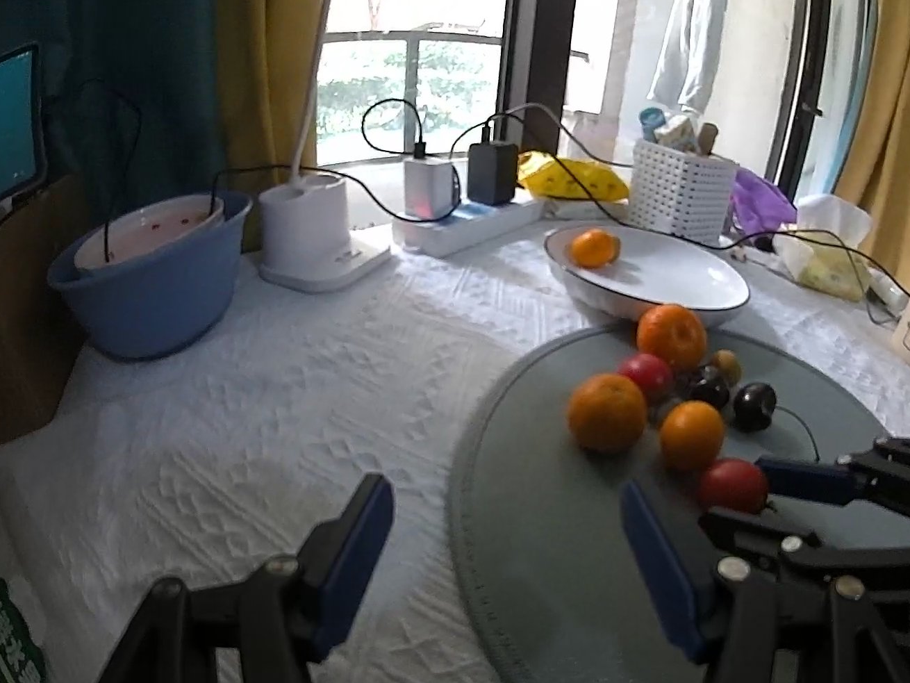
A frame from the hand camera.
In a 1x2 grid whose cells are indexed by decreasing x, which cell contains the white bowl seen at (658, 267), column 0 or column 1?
column 0
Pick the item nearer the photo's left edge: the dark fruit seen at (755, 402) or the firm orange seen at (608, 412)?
the firm orange
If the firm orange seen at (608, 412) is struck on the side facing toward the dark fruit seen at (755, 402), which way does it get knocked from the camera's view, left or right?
left
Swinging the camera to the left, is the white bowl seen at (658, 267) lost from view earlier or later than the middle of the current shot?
earlier
